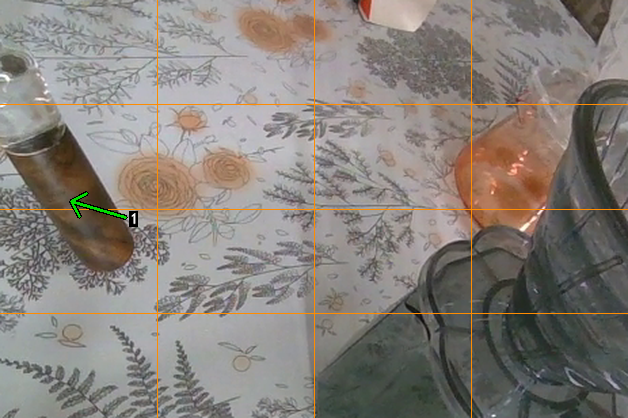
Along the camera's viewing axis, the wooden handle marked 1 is 18 centimeters out.
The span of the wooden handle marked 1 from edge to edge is 2 centimeters.
